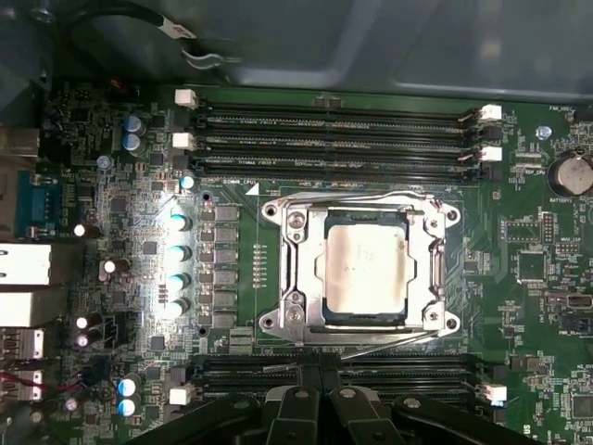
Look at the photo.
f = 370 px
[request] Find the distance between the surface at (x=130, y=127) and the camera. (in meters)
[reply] 0.176 meters.
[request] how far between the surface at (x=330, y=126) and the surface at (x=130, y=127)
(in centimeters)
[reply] 9.9 centimeters.
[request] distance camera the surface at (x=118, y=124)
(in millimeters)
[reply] 184 millimeters.
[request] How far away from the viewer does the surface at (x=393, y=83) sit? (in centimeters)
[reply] 18.6 centimeters.
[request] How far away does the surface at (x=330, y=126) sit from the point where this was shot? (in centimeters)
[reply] 19.0 centimeters.
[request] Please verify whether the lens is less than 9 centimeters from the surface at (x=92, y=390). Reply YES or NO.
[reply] NO.
